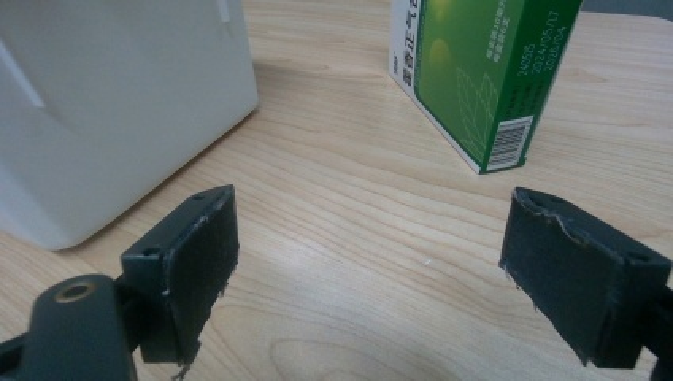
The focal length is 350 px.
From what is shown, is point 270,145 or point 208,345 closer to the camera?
point 208,345

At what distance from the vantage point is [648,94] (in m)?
0.246

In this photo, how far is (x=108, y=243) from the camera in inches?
6.47

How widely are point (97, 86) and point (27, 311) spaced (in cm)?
9.5

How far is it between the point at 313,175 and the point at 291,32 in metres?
0.251

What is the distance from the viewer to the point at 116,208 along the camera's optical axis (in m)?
0.169

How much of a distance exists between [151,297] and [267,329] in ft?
0.248

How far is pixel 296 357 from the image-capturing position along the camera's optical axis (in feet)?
0.396

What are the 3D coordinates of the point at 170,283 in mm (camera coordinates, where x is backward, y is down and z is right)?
(-62, 17, -30)

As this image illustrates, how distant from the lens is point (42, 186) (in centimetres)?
13.7

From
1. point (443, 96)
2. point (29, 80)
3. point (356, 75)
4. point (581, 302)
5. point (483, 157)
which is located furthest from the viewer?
point (356, 75)

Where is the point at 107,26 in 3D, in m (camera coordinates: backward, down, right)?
(-0.139, -0.067, -0.093)

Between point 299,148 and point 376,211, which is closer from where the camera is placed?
point 376,211

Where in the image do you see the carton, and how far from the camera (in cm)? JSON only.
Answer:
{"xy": [476, 72], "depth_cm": 17.1}

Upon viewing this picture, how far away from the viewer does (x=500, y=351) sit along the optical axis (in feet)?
0.391

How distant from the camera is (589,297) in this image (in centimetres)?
6.7

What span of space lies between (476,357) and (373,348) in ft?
0.116

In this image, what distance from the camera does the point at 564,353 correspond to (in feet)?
0.386
